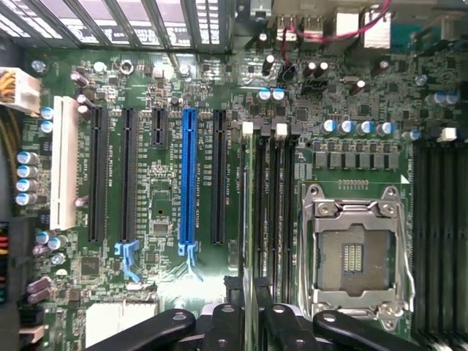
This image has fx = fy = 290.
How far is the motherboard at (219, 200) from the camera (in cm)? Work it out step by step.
True span ≈ 30.8 cm
Endpoints: (16, 200), (462, 200)
Span in pixels = 462 - 16 = 446 px
Distance from the camera = focal length * true span / span in pixels = 290 * 30.8 / 446 = 20.0 cm
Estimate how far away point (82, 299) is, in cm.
19.6
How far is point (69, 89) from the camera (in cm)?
19.9
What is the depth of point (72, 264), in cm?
19.7
